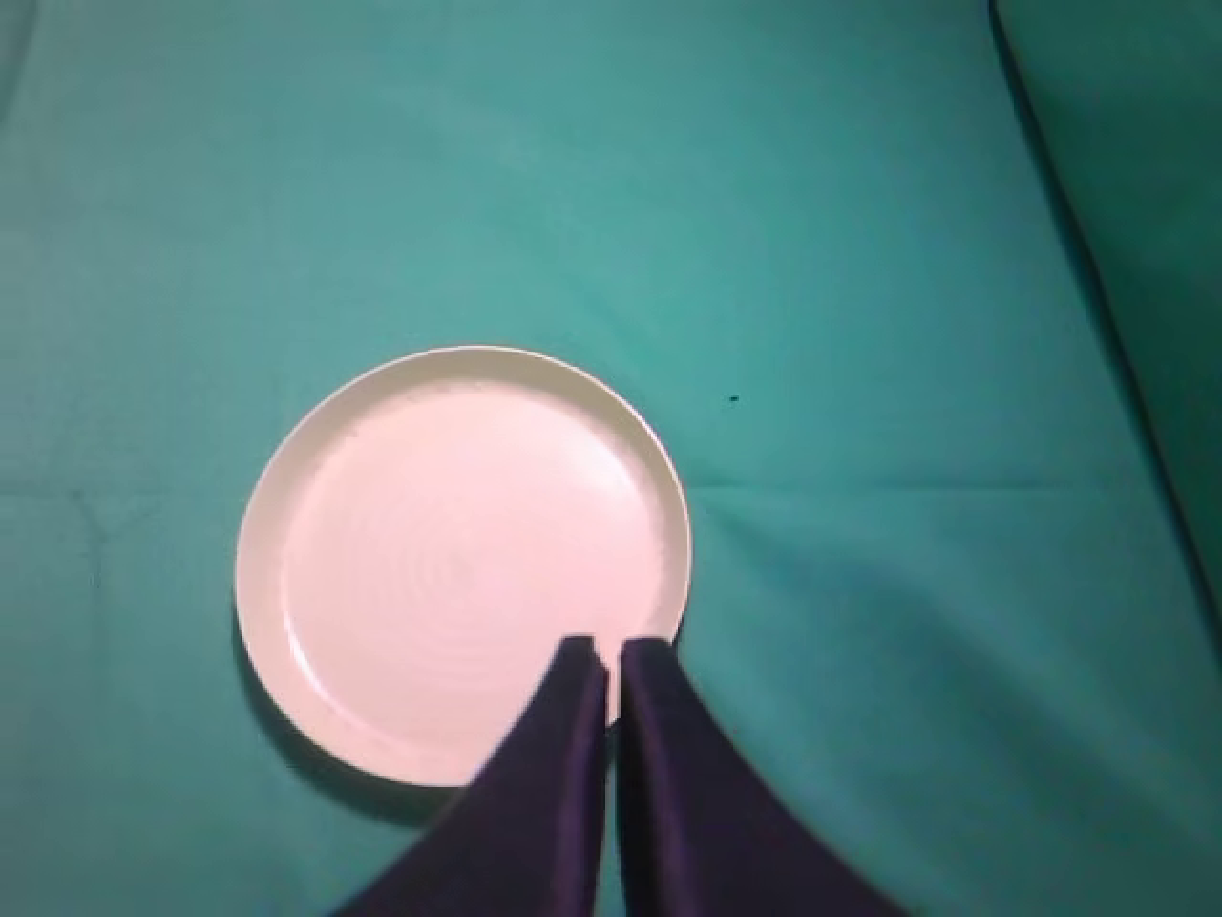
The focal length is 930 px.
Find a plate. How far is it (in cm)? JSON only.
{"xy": [472, 507], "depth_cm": 42.0}
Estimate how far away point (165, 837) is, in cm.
36.8
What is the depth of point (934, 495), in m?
0.419
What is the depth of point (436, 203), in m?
0.492
